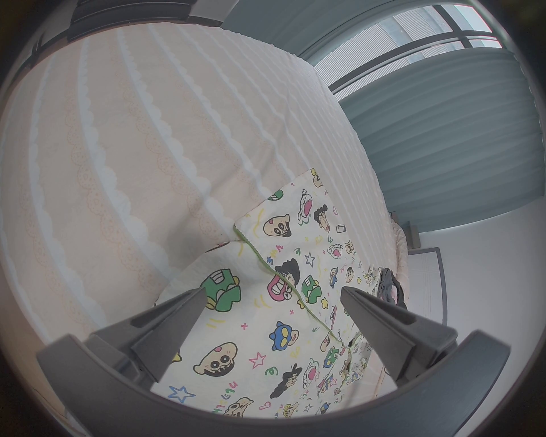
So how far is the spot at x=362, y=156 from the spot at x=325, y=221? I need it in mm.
My estimate is 773 millimetres.
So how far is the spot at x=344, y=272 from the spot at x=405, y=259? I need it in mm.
My estimate is 1086 millimetres.
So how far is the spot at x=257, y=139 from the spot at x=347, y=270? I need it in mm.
My estimate is 350 millimetres.
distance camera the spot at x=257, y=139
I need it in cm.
Approximately 22.1 centimetres.
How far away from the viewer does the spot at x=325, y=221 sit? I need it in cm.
29.7 centimetres.
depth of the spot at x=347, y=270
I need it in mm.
331 millimetres or so.
